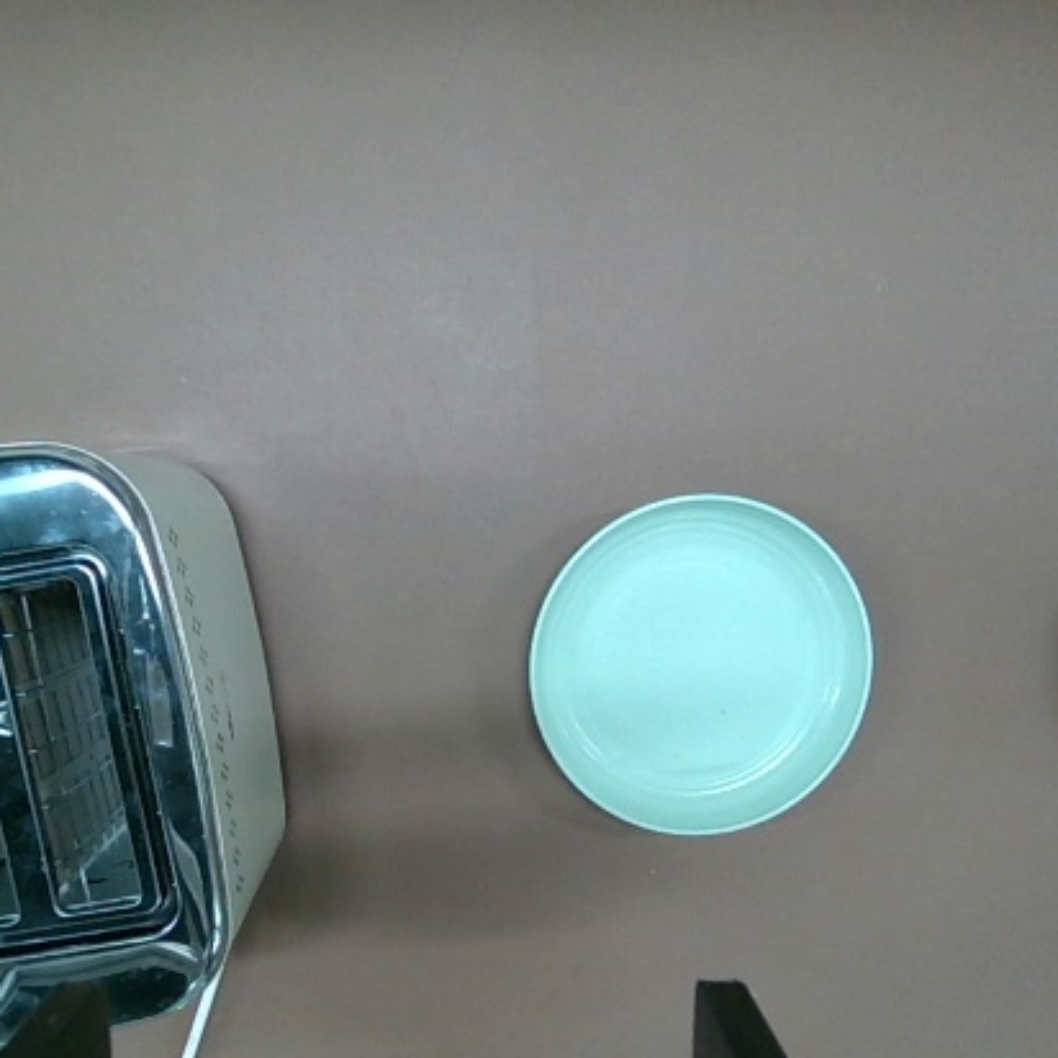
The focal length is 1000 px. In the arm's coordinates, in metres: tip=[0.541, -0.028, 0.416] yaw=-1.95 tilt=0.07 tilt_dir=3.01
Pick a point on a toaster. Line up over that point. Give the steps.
Toaster: pixel (34, 656)
Where the gripper would land: (438, 622)
Error right in the picture ≈ -0.172 m
Error up in the picture ≈ 0.012 m (measured in the arm's xy plane; from this camera angle, the point appears below the landing spot)
Picture right, in the arm's axes = (cos(yaw), sin(yaw)) = (cos(-1.95), sin(-1.95)) = (-0.370, -0.929)
Picture up, in the arm's axes = (-sin(yaw), cos(yaw)) = (0.929, -0.370)
Move = error right × picture right + error up × picture up = -0.172 × (-0.370, -0.929) + 0.012 × (0.929, -0.370) = (0.075, 0.155) m
Goal = tip + move = (0.541, -0.028) + (0.075, 0.155) = (0.616, 0.127) m
Distance to move = √(0.075² + 0.155²) = 0.172 m
Lined up to begin with (within 0.02 m)? 0.172 ≥ 0.02, so no
